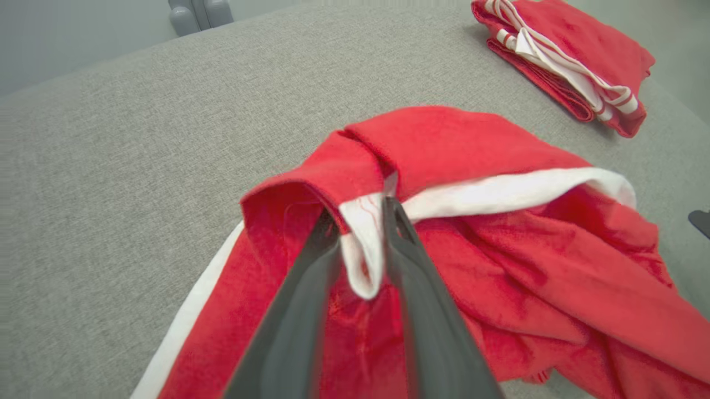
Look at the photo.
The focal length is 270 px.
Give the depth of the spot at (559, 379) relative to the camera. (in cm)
I'd estimate 13.9 cm.
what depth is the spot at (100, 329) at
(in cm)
11.5 cm or so.
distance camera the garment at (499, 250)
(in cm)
I'd estimate 11.3 cm.
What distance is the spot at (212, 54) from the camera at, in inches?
Around 8.6 in.
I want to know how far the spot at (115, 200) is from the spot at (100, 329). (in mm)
The distance is about 66 mm.
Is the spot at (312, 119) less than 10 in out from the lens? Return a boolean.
true
